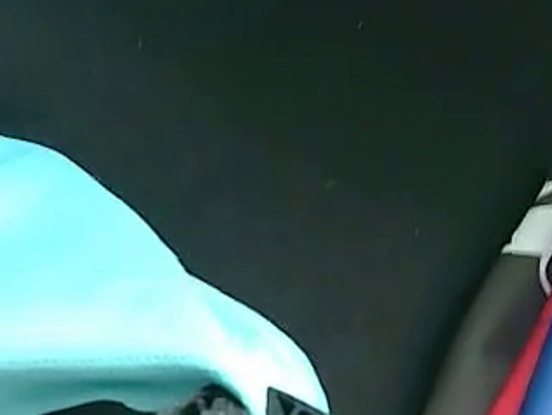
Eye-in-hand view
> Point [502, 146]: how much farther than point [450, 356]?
Point [502, 146] is 1.7 inches farther back.
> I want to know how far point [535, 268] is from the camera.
About 11.5 inches from the camera.
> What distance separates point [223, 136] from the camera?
12.0 inches.
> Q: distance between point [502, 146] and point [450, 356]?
I'd say 3.8 inches.
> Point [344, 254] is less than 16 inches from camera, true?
Yes
